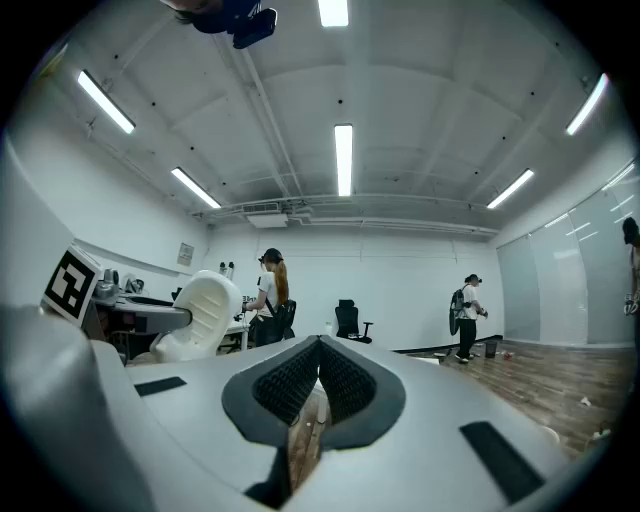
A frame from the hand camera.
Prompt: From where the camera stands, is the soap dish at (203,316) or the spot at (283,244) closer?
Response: soap dish at (203,316)

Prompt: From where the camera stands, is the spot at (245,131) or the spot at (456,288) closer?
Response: spot at (245,131)

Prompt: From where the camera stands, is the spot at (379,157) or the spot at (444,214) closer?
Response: spot at (379,157)

